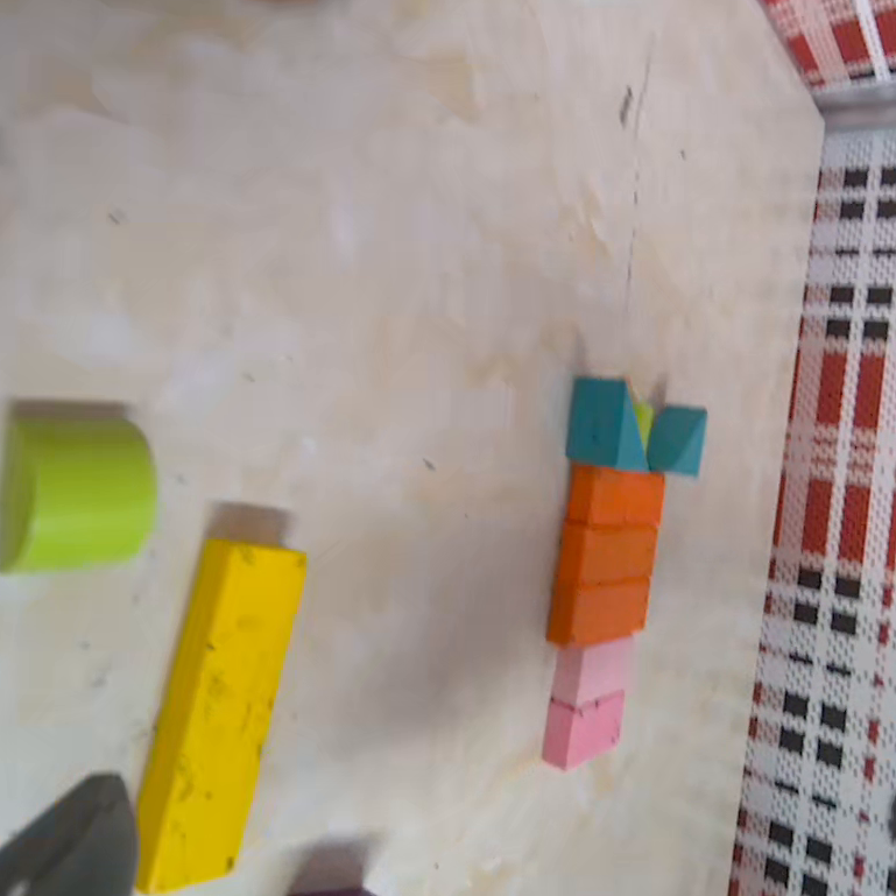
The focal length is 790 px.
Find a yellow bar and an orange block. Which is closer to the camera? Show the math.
Yellow bar: at (195, 796), depth: about 21.9 cm
Orange block: at (614, 500), depth: about 41.5 cm
Depths: 21.9 < 41.5
Closer to the camera: yellow bar
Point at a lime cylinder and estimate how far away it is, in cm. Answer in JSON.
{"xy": [78, 505], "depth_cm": 18.4}
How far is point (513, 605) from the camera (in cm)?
36.9
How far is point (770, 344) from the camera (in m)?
0.65
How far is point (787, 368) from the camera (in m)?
0.70
